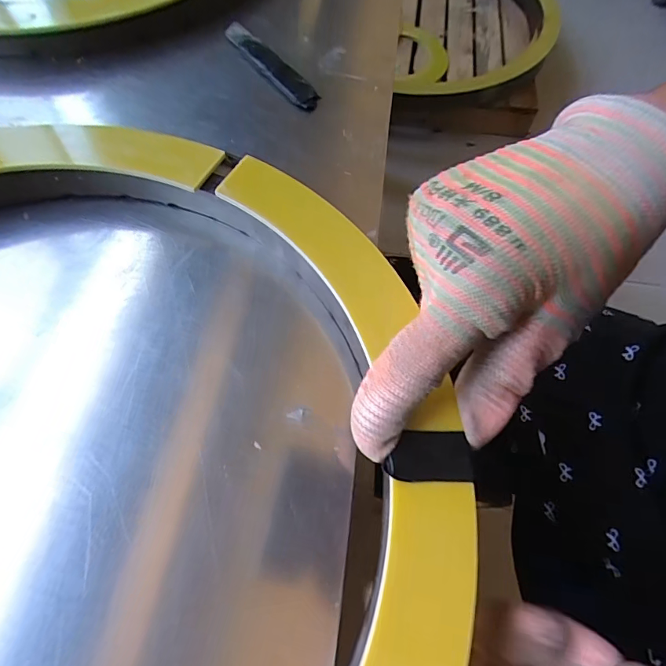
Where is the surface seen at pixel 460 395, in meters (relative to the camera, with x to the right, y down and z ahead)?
(0.049, 0.024, 0.169)

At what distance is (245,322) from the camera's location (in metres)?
0.215

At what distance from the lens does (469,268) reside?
143 millimetres

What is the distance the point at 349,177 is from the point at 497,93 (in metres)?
1.327

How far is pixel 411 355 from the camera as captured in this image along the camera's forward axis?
0.149 metres

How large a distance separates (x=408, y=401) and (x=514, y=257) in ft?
0.191

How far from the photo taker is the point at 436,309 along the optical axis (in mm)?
149

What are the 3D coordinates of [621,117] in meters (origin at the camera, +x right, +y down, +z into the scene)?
(0.105, -0.079, 0.161)

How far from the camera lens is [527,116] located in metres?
1.471

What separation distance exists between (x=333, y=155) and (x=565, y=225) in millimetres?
164

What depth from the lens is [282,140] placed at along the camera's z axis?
0.273 m

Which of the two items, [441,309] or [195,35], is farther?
[195,35]

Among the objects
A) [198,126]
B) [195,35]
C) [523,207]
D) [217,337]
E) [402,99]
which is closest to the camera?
[523,207]

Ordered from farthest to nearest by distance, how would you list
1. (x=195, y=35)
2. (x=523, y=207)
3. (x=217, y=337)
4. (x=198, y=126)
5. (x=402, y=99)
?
(x=402, y=99) > (x=195, y=35) > (x=198, y=126) > (x=217, y=337) > (x=523, y=207)

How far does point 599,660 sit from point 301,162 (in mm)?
277

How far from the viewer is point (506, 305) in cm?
14.3

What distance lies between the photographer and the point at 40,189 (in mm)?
238

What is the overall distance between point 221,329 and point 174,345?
23 mm

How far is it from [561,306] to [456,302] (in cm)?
4.1

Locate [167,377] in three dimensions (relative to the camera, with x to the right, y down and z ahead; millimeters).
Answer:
(-74, 20, 198)

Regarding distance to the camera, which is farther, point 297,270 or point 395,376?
point 297,270

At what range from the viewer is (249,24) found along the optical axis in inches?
12.84

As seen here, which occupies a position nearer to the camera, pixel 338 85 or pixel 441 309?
pixel 441 309
